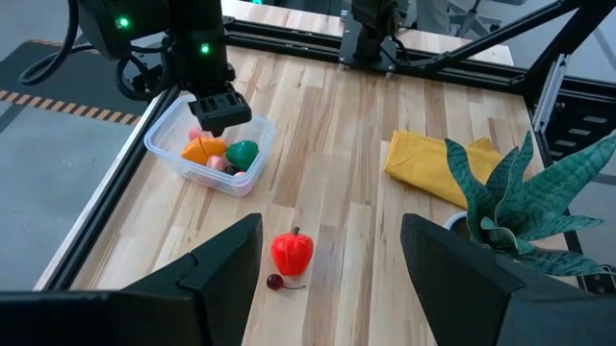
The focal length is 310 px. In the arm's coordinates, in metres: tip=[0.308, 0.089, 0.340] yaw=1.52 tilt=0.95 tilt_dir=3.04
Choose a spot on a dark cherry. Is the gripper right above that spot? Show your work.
Dark cherry: pixel (274, 279)
Going straight down, the gripper lands at: (302, 345)
Offset right in the picture ≈ -0.039 m
Offset up in the picture ≈ 0.079 m
Picture right, in the arm's axes = (cos(yaw), sin(yaw)) = (cos(1.52), sin(1.52)) = (0.051, 0.999)
Picture up, in the arm's axes = (-sin(yaw), cos(yaw)) = (-0.999, 0.051)
Move = offset right * picture right + offset up * picture up = -0.039 * (0.051, 0.999) + 0.079 * (-0.999, 0.051) = (-0.081, -0.035) m
Target = tip + move = (0.308, 0.089) + (-0.081, -0.035) = (0.227, 0.054) m
Length of the move = sqrt((-0.081)^2 + (-0.035)^2) = 0.088 m
Lined up (within 0.02 m)? 0.088 >= 0.02, so no
